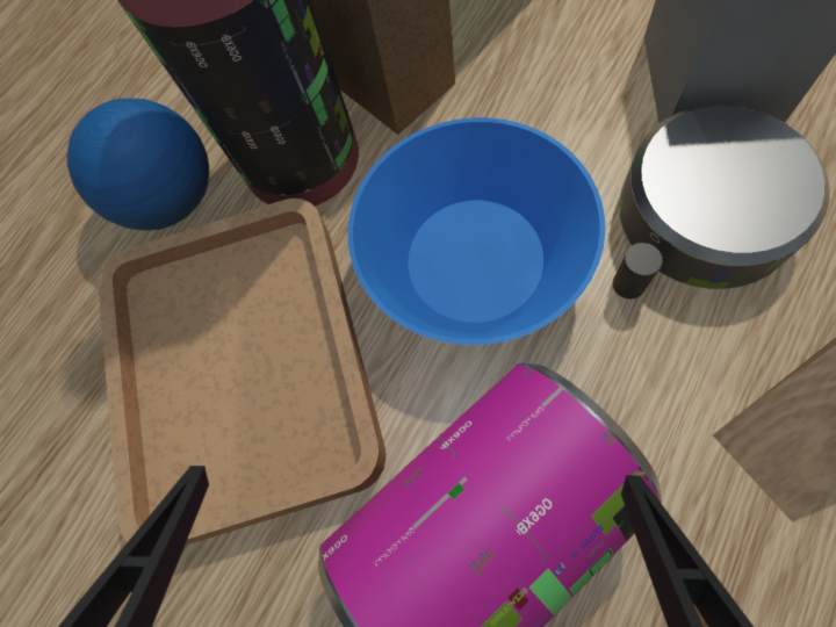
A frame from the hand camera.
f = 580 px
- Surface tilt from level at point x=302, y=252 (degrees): 0
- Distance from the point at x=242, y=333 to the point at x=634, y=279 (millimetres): 190
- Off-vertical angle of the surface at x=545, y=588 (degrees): 45
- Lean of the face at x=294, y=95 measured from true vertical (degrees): 0
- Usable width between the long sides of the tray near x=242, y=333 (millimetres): 103
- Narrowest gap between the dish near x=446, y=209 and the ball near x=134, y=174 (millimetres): 87
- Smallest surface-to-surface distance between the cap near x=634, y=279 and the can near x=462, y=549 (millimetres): 66
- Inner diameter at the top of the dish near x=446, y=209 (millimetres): 110
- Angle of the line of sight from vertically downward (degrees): 21
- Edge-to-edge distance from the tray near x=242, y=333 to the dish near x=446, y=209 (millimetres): 20
